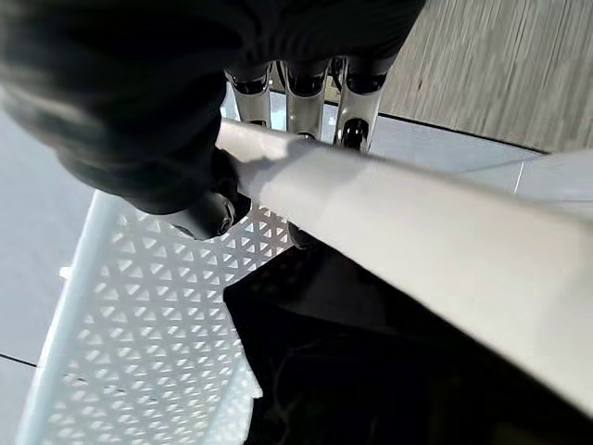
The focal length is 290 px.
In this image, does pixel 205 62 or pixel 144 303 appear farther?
pixel 144 303

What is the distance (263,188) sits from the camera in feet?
0.315

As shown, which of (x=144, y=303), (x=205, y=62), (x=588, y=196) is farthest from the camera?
(x=588, y=196)

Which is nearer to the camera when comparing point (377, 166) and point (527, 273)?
point (527, 273)

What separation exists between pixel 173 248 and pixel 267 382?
8.5 cm

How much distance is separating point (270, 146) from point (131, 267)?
0.370ft

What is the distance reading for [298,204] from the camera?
8.8 centimetres

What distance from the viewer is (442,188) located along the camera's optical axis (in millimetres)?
68

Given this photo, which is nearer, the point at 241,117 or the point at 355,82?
the point at 355,82

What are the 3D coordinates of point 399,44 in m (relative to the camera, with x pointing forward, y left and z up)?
(0.079, -0.032, 0.052)

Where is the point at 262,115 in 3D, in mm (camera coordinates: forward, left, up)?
(131, 9, 54)

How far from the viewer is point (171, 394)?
8.39 inches

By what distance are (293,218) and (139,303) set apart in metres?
0.118

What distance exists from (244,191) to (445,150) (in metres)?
0.510

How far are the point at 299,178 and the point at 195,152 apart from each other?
0.112 ft

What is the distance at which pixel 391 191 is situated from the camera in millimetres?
72

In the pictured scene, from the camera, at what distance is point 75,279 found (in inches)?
5.96

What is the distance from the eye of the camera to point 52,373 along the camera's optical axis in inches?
6.24

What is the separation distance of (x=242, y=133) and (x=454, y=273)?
0.080 metres

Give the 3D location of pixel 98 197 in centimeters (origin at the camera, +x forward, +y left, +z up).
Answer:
(14.4, 9.0, 1.9)

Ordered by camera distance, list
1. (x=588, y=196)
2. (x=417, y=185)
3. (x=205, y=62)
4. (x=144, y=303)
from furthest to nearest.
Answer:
(x=588, y=196) > (x=144, y=303) > (x=417, y=185) > (x=205, y=62)

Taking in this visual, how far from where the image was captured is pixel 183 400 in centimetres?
22.7

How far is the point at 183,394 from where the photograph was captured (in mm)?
223
